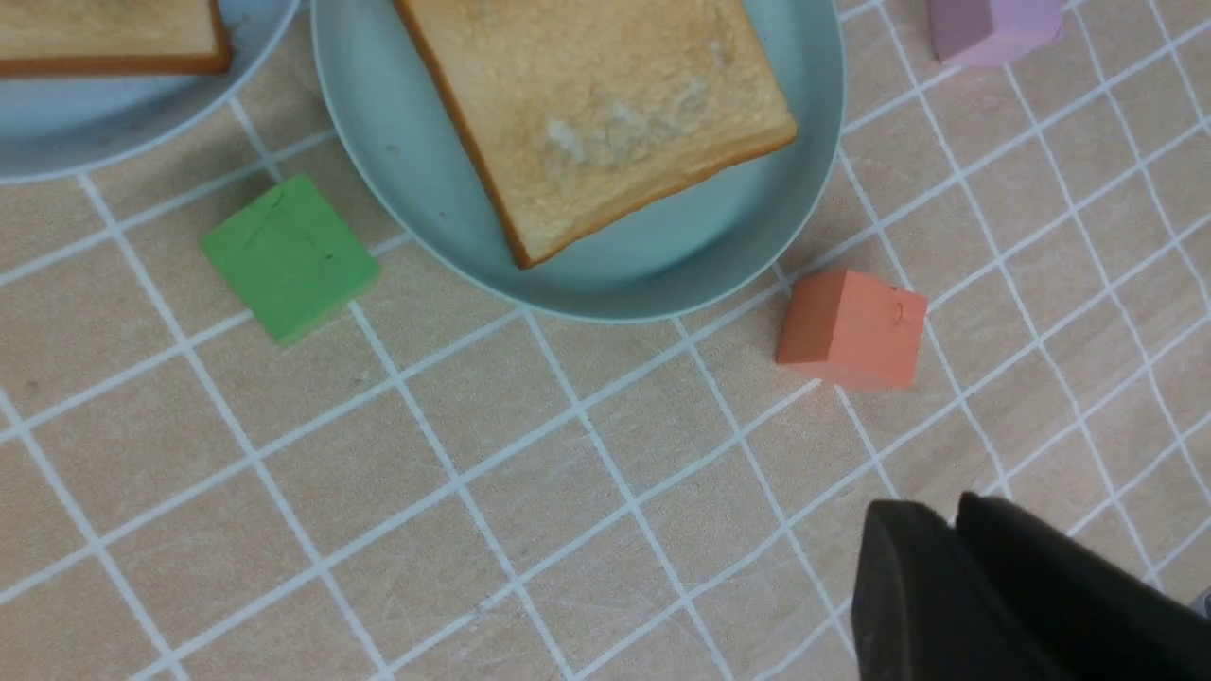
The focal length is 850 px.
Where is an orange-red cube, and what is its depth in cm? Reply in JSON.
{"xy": [855, 318], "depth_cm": 30.0}
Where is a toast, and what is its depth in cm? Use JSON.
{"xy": [611, 96], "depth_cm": 29.1}
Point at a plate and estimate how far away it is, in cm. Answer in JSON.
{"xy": [683, 252], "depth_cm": 31.5}
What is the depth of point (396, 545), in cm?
27.6
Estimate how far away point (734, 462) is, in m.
0.32
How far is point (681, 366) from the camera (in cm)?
31.3
